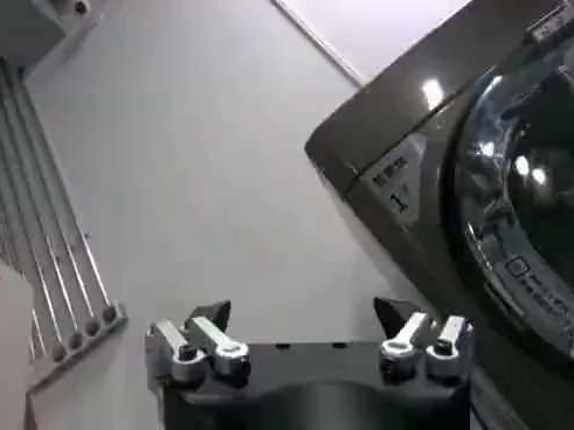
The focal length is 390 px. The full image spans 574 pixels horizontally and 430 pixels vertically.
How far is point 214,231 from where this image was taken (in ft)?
5.330

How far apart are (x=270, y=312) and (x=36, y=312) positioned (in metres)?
1.134

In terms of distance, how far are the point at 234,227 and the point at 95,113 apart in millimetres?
1098

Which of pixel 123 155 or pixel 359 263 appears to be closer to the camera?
pixel 359 263

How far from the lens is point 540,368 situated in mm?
547

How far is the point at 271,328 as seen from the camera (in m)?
1.435

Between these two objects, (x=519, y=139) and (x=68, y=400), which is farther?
(x=68, y=400)

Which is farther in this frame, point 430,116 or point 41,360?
point 41,360

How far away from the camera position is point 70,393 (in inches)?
63.82

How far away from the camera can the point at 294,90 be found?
67.15 inches

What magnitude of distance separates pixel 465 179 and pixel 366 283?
82.9cm

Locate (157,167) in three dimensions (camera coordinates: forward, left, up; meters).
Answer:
(1.814, 0.609, 0.222)

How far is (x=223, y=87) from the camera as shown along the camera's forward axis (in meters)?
1.834

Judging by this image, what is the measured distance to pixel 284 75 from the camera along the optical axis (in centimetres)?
174.4

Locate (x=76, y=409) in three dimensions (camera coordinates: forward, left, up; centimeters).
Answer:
(159.3, 88.0, -81.3)

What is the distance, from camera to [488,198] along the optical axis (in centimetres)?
58.1

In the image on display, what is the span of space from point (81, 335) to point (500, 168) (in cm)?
171.6

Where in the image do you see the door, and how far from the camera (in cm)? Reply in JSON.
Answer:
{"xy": [568, 175], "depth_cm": 65.3}
